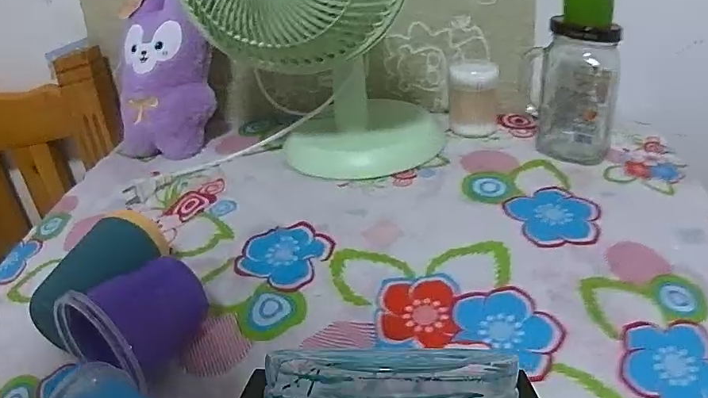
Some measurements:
Between the purple plush toy and the small container near (473, 97), which one is actually smaller?
1. the purple plush toy
2. the small container
2
The purple plush toy stays where it is. Does the green lid need to be moved left or right to reach it?
1. right
2. left
2
To drag the small container near (473, 97) across to the green lid, does it go up or down in the image?
1. up
2. down
1
If the small container near (473, 97) stays put, which way does the purple plush toy go to reach it, right or left?
1. left
2. right
2
Determine whether the purple plush toy is down or up from the green lid in the image.
1. down
2. up
1
